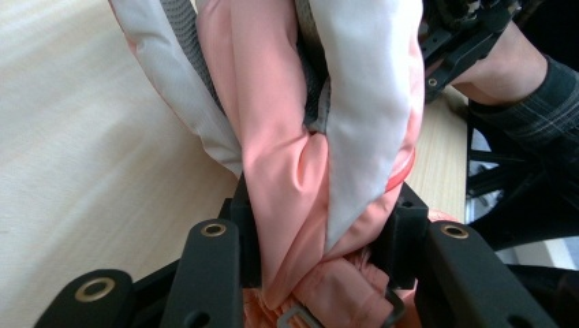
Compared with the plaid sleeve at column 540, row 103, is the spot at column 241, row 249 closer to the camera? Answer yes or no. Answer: yes
